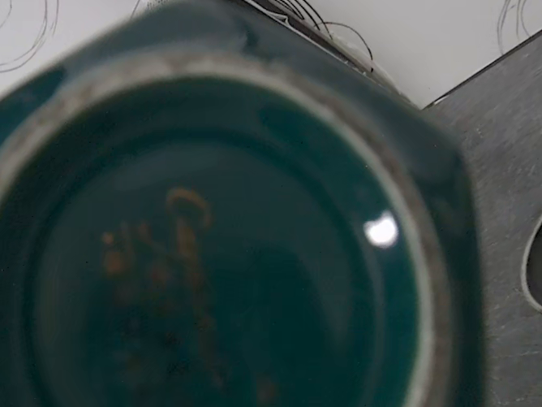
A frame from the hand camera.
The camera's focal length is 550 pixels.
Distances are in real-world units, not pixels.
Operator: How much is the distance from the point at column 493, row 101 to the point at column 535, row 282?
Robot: Estimated: 40.3 cm.
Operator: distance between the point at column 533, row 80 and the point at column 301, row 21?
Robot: I get 35.8 cm.
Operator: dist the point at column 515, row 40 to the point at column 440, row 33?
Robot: That's roughly 8.8 cm.
